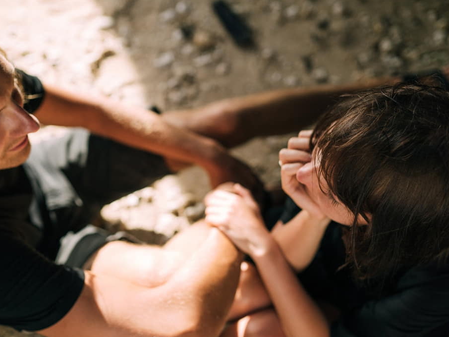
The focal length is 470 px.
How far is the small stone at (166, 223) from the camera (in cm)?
213.7
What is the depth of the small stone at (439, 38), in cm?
254.3
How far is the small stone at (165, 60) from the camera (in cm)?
259.2
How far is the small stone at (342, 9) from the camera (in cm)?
267.0
